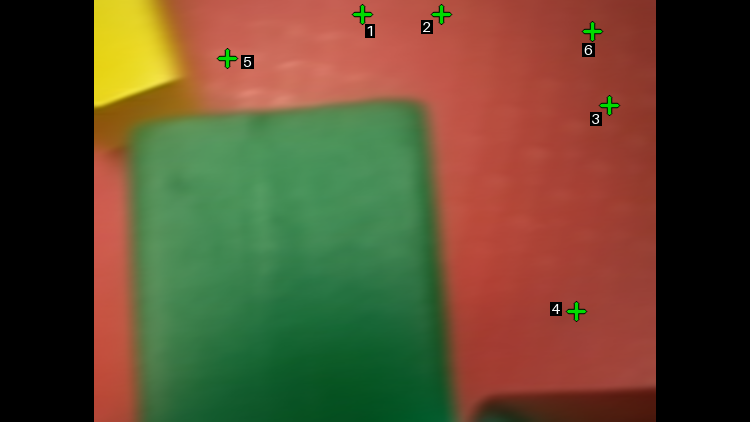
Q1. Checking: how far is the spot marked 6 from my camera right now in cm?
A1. Approximately 14.7 centimeters.

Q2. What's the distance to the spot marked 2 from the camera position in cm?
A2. It's 14.2 centimeters away.

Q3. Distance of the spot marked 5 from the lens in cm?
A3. It's about 13.5 centimeters away.

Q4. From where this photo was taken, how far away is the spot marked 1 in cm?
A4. It's about 14.0 centimeters away.

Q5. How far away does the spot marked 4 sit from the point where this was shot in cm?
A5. Around 14.3 centimeters.

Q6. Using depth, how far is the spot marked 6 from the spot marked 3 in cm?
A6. I'd say 1.9 centimeters.

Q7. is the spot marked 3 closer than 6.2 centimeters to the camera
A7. no

